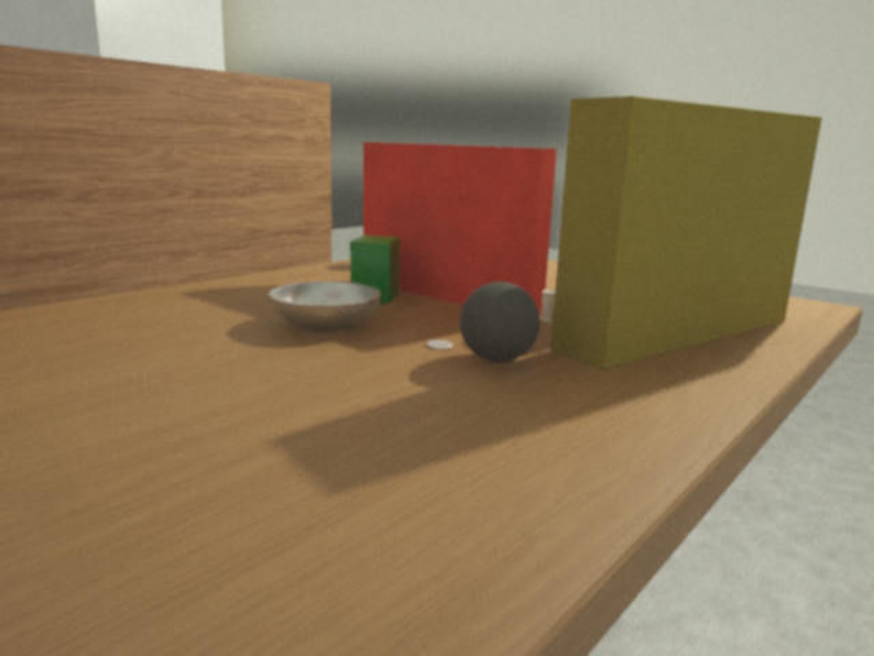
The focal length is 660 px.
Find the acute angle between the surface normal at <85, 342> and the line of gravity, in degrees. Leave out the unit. 0
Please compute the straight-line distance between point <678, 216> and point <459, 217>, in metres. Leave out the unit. 0.212
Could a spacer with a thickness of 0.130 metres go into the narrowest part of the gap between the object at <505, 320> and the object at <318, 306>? No.
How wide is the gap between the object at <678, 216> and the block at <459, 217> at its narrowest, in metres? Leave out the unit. 0.075
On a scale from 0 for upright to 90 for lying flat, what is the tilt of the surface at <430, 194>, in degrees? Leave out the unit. 0
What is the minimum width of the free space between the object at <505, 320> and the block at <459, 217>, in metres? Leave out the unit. 0.098
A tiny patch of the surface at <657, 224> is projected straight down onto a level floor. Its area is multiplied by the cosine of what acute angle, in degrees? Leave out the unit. 90
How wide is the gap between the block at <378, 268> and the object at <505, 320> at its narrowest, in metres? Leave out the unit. 0.153
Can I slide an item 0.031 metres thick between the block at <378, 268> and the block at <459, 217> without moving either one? No.
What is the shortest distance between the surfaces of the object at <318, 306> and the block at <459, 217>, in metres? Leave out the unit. 0.099
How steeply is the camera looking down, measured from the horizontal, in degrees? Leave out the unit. 16
